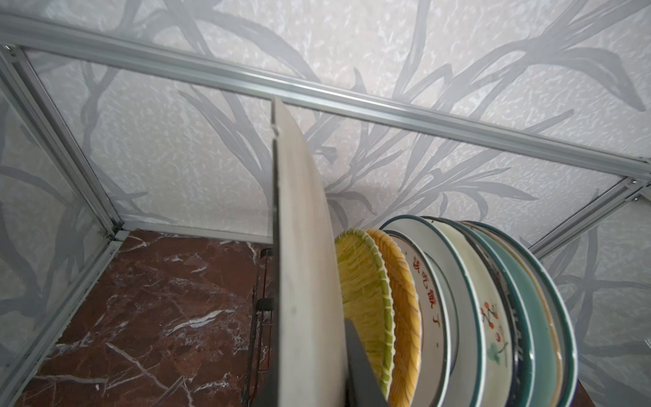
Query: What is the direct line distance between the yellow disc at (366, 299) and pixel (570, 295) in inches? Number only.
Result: 31.1
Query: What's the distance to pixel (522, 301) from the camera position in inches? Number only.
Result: 6.9
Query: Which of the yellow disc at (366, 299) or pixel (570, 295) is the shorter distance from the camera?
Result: yellow disc at (366, 299)
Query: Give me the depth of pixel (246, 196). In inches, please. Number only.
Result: 21.7
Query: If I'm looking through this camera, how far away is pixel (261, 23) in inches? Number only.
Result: 13.0
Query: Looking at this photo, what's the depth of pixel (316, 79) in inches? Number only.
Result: 15.1
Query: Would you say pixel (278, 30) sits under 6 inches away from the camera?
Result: Nope
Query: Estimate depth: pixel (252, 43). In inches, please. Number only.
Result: 13.7
